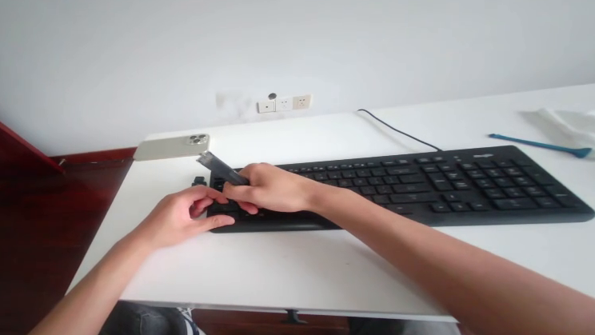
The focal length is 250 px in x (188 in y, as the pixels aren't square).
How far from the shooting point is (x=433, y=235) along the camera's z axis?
268 mm

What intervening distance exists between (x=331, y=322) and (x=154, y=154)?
89.3cm

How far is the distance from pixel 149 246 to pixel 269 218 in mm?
163

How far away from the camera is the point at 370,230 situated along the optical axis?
26.8 cm

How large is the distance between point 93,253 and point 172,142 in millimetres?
315

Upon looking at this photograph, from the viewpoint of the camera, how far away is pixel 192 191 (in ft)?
1.018

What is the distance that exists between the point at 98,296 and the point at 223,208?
0.207 m

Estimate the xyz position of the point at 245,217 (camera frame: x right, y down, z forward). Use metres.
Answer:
(-0.069, 0.090, 0.330)

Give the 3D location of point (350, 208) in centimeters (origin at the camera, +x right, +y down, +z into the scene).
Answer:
(4.9, 5.4, 27.1)

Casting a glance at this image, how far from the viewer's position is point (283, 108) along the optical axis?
1374 millimetres

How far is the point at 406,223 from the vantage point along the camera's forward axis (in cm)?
27.5

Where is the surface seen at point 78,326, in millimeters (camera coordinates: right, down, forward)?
(-224, 223, 186)

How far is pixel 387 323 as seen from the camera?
411 millimetres

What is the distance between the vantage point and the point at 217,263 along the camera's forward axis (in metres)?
0.275

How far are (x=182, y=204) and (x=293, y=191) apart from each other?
0.142 m

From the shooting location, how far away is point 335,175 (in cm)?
39.7

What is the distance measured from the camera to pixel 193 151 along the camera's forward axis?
1.542 feet

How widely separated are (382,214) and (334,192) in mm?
51
